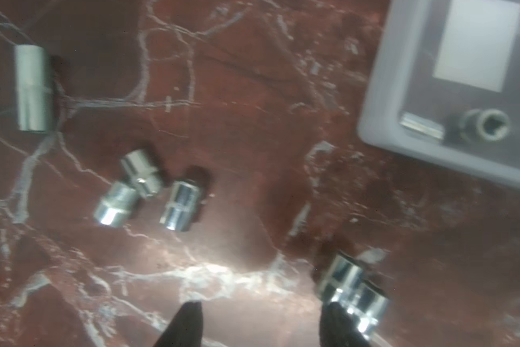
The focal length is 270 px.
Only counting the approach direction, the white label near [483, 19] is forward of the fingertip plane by 10.2 centimeters.
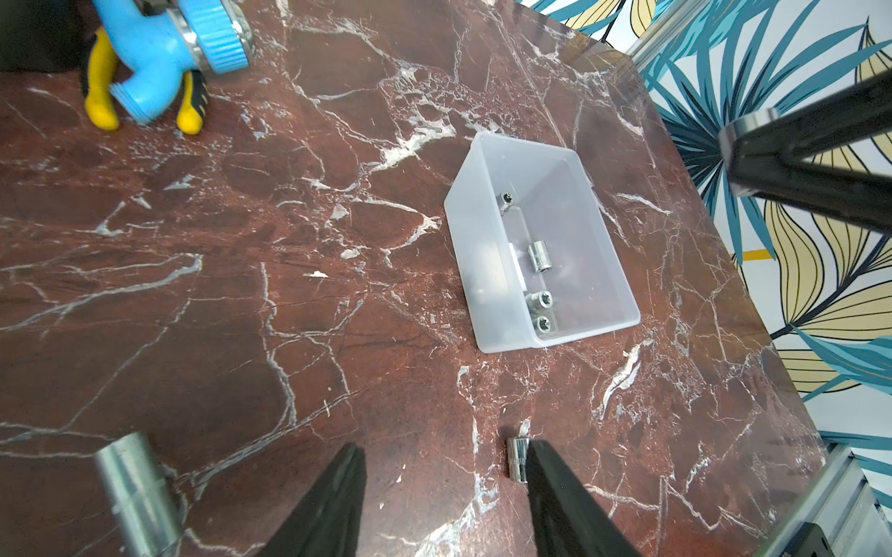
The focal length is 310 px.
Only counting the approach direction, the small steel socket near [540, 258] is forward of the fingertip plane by 20.2 centimeters.
